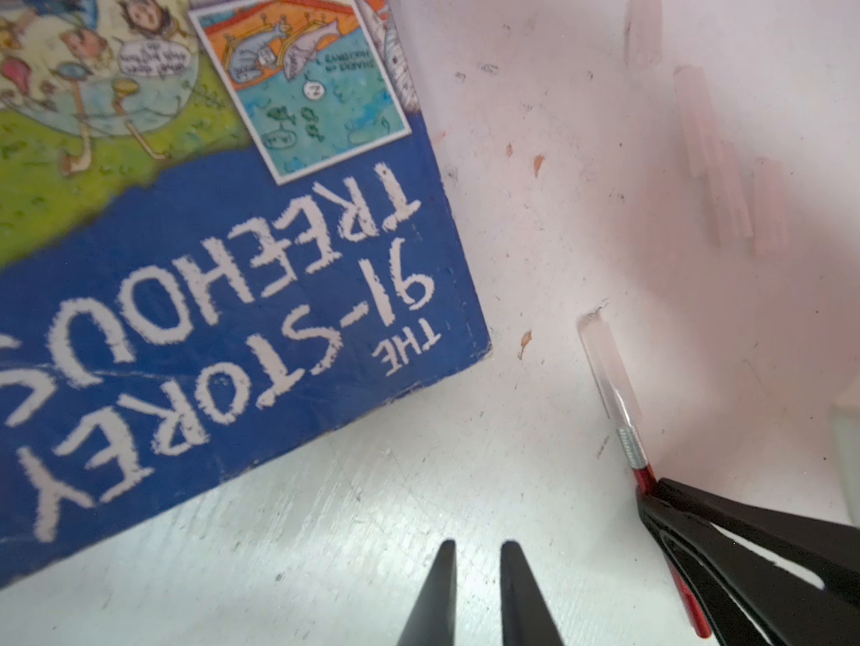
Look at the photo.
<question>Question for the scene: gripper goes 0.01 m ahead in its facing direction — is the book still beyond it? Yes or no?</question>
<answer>yes</answer>
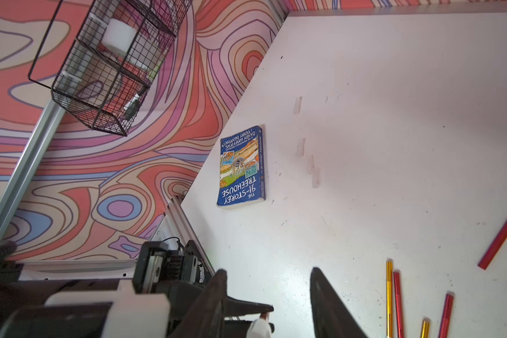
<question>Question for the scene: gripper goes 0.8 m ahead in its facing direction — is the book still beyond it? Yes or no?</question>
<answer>no</answer>
